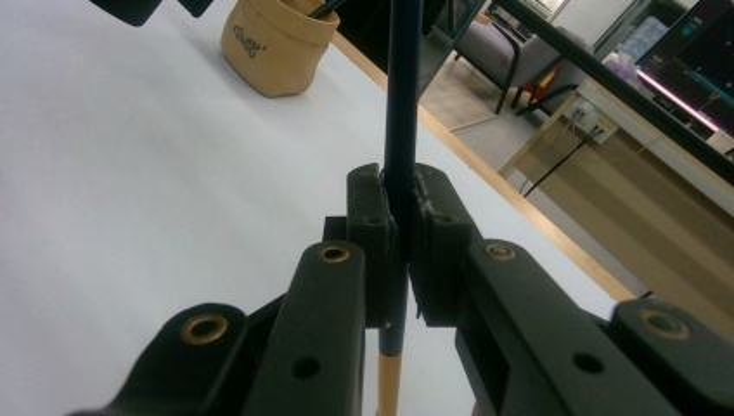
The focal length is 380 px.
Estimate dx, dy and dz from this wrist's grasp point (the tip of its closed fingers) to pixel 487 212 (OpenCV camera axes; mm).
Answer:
(113, -2, 268)

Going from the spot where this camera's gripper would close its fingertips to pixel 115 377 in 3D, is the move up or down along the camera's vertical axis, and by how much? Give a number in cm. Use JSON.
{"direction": "down", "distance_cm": 5.8}

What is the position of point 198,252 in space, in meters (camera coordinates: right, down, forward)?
(-0.087, 0.023, 0.194)

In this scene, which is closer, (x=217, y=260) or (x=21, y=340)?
(x=21, y=340)

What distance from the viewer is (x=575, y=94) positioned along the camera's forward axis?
4.445 feet

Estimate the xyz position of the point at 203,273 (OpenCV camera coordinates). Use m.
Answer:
(-0.082, 0.033, 0.188)

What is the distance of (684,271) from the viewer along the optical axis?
4.365 ft

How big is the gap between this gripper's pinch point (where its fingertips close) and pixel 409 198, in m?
0.021

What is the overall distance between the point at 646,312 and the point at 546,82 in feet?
13.979

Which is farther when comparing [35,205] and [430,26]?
[430,26]

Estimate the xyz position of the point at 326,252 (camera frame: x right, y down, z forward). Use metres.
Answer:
(-0.008, 0.009, 0.074)

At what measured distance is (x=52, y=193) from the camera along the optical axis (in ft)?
0.581

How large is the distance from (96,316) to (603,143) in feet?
5.100

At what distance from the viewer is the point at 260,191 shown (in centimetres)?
24.5

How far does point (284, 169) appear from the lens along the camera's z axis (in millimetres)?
273

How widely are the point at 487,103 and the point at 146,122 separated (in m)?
3.425

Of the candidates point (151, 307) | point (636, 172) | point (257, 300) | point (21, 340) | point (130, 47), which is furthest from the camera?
point (636, 172)

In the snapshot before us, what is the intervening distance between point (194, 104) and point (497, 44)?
3.281 m

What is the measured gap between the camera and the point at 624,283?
2108mm

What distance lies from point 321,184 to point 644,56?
1.727m

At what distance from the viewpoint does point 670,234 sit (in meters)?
1.317

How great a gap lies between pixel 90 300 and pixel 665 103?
190.8 centimetres

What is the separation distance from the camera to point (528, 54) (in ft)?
10.319

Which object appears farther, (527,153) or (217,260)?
(527,153)

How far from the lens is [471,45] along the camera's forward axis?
10.296 feet

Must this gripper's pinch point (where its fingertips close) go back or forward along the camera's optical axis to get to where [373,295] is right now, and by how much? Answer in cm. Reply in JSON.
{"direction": "back", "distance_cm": 3.1}

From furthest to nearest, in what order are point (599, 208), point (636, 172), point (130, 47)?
point (599, 208) > point (636, 172) > point (130, 47)
